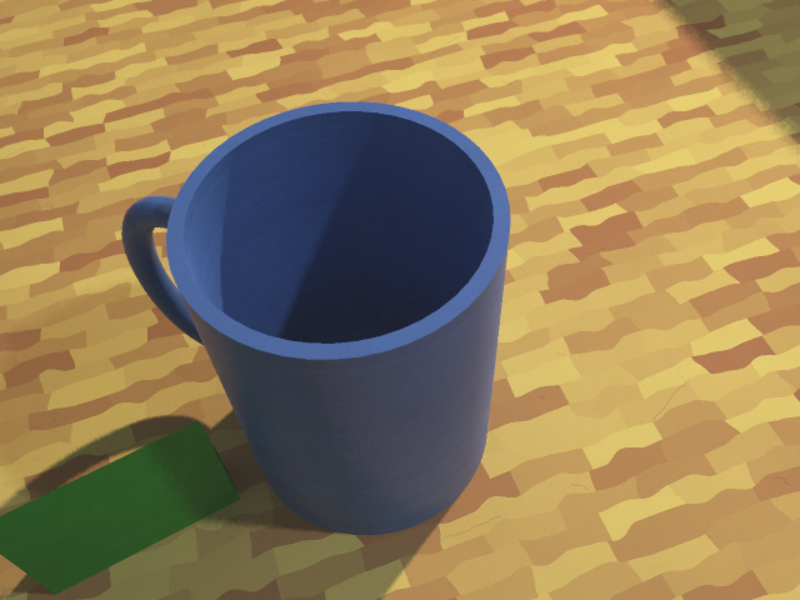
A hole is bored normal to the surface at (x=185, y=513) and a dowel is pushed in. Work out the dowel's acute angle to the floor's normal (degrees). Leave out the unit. 90
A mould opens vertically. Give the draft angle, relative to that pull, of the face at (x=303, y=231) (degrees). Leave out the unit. 0
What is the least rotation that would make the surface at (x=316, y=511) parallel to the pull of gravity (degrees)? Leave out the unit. 1
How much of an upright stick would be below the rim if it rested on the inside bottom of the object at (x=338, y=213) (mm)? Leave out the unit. 114
